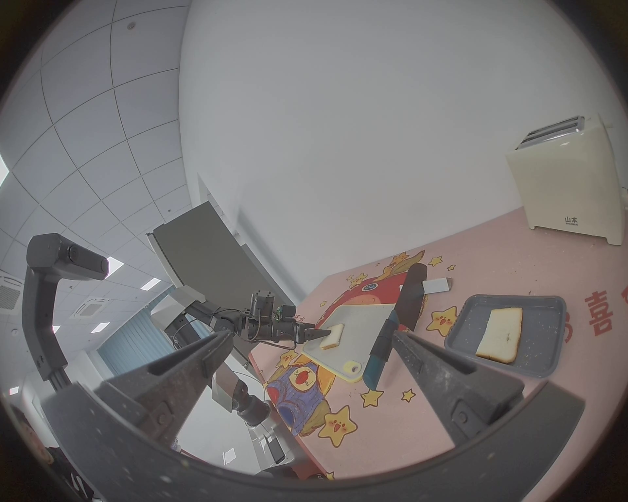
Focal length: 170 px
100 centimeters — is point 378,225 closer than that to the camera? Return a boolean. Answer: true
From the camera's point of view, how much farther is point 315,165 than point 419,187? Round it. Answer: 20 centimeters
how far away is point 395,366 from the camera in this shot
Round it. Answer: 22 centimeters
